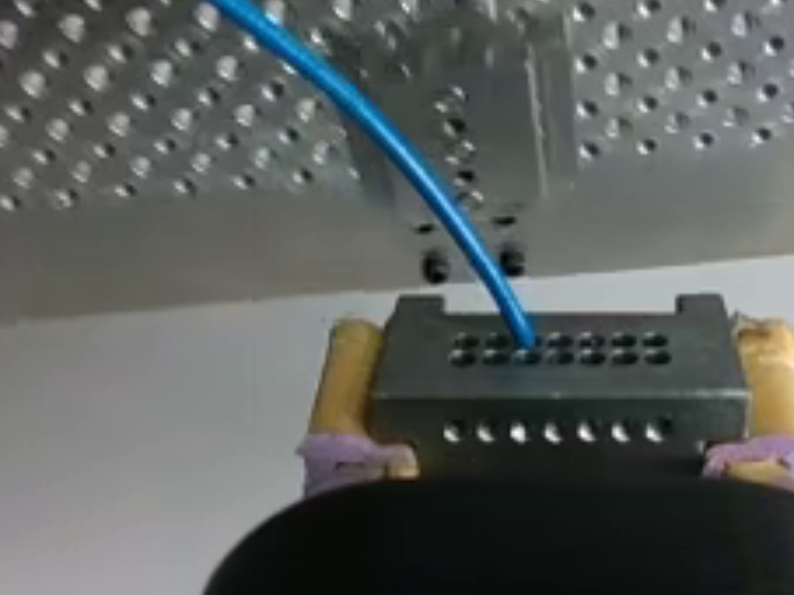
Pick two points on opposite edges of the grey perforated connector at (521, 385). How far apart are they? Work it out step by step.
Actual size ≈ 4.1 cm
Edges: (365, 385), (746, 385)
Apparent size = 746 − 365 = 381 px
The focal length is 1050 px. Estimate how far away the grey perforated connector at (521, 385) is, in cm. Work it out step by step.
Distance = focal length × actual size / apparent size = 1050 × 4.1 / 381 = 11.3 cm
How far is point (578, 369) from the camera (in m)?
0.12
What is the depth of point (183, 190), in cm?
36.6
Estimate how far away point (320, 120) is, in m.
0.34
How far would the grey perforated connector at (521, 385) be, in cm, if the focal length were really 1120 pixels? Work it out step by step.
Distance = focal length × actual size / apparent size = 1120 × 4.1 / 381 = 12.1 cm
